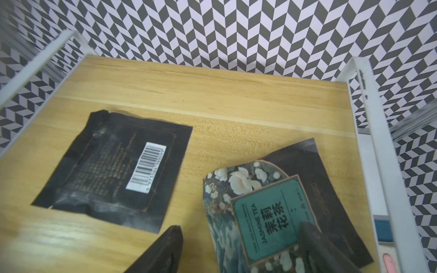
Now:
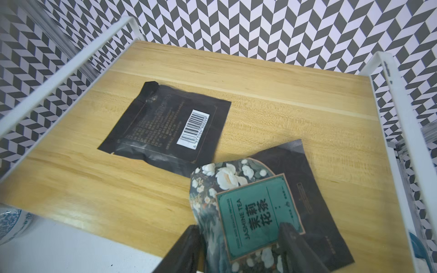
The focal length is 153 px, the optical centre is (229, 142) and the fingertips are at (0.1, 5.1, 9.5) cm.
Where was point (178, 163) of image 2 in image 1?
[127, 213]
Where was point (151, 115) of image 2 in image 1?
[97, 154]
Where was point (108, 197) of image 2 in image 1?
[46, 262]
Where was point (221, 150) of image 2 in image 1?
[178, 189]
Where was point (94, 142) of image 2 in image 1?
[32, 192]
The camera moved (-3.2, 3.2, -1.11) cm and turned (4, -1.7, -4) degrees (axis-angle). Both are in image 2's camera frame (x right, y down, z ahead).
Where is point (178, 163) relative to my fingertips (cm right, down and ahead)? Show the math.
In image 1: (127, 213)
Lens distortion: small
With the camera's turn undone = (127, 213) rotated by (-4, 1.7, 4) degrees = (125, 217)
Disparity in y = 217 - 163 = 54 px
Pixels from centre = 217 - 142 = 75 px
Depth = (focal length * move down - pixels from centre * move ahead) / disparity = (153 * 3.2 - 75 * (-1.11)) / 54 = (489.6 - (-83.25)) / 54 = 572.85 / 54 = 10.6 cm
Right of the camera ~ -3.5 cm
Down from the camera ~ 1.3 cm
Offset = (right, down, depth) - fingertips = (-3.5, 1.3, 10.6) - (0.1, 5.1, 9.5) = (-3.6, -3.8, 1.1) cm
Between the fingers? no
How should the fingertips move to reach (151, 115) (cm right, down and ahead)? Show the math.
In image 1: (97, 154)
Lens distortion: small
With the camera's turn undone = (97, 154) rotated by (-4, 1.7, 4) degrees = (103, 155)
Disparity in x = 103 - 151 = -48 px
Pixels from centre = 103 - 229 = -126 px
Depth = (focal length * move right - pixels from centre * move ahead) / disparity = (153 * (-3.2) - (-126) * (-1.11)) / (-48) = (-489.6 - 139.86) / (-48) = -629.46 / (-48) = 13.1 cm
Right of the camera = (x - centre x) * depth / focal length = (151 - 229) * 13.1 / 153 = -6.7 cm
Down from the camera = (y - centre y) * depth / focal length = (115 - 142) * 13.1 / 153 = -2.3 cm
Offset = (right, down, depth) - fingertips = (-6.7, -2.3, 13.1) - (0.1, 5.1, 9.5) = (-6.8, -7.4, 3.6) cm
Between the fingers? no
